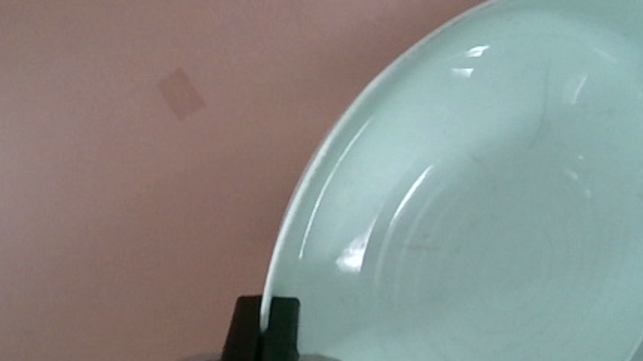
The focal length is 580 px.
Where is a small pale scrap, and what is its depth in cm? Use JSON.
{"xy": [175, 87], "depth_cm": 37.3}
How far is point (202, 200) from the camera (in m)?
0.39
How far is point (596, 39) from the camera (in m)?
0.15
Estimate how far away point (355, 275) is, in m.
0.15
